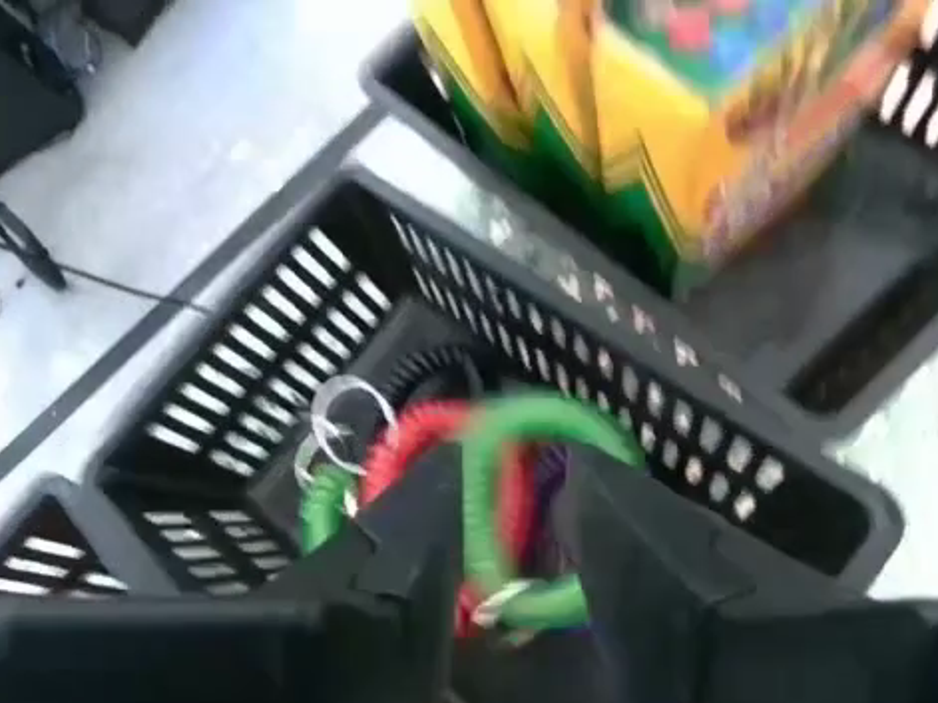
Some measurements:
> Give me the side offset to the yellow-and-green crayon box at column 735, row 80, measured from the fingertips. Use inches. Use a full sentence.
The left/right gap between the gripper fingers and the yellow-and-green crayon box at column 735, row 80 measures 1.4 in right.
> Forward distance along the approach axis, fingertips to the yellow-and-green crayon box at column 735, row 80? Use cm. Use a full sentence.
Counting only the direction the gripper points, the yellow-and-green crayon box at column 735, row 80 is ahead of the jaw tips by 2.0 cm.
